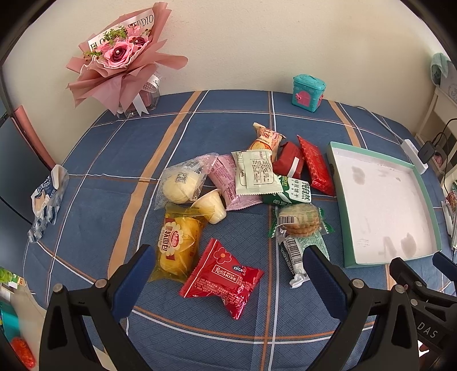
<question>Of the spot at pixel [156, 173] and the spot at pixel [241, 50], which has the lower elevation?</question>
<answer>spot at pixel [156, 173]</answer>
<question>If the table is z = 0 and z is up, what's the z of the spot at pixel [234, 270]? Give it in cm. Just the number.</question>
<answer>4</answer>
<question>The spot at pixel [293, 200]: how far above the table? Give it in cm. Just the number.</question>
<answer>2</answer>
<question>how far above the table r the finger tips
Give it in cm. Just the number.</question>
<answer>10</answer>
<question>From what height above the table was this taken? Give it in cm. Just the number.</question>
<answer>23</answer>
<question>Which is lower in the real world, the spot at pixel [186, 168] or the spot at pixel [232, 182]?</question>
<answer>spot at pixel [232, 182]</answer>
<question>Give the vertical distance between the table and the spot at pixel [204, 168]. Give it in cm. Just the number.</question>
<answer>5</answer>
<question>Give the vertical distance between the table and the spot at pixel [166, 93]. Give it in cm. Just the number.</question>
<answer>0</answer>
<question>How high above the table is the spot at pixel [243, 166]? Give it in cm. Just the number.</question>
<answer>4</answer>
